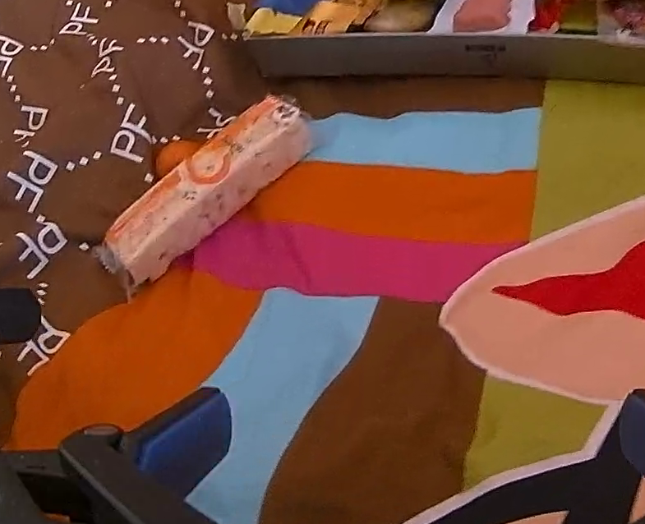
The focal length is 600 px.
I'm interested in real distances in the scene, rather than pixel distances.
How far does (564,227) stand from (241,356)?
0.167 m

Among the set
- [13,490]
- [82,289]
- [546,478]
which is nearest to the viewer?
[13,490]

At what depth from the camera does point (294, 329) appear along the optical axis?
278mm

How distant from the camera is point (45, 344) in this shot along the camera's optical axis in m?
0.271

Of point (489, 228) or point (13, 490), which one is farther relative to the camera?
point (489, 228)

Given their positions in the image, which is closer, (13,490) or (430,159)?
(13,490)

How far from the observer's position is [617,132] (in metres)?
0.287

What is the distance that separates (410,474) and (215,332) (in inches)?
4.81

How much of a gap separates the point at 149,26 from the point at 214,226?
0.174 meters

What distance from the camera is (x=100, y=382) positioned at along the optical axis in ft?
0.852

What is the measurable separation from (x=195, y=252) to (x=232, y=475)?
0.467 ft

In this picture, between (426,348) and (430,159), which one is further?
(430,159)

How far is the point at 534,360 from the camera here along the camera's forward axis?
23.1 centimetres

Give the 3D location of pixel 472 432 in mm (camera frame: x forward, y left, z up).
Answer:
(210, -53, -62)

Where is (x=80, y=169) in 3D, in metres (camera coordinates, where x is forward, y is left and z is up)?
(0.350, 0.149, 0.055)

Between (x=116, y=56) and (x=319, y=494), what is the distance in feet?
0.989

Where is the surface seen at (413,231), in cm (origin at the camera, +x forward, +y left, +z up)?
(30.4, -4.6, 1.5)

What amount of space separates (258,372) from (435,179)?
13.5 centimetres

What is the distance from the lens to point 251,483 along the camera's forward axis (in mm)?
208

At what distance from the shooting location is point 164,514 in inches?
2.75

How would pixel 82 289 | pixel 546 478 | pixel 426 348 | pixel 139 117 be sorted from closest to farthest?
pixel 546 478 < pixel 426 348 < pixel 82 289 < pixel 139 117

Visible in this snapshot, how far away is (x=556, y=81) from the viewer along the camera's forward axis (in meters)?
0.313

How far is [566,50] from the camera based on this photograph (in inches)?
11.56
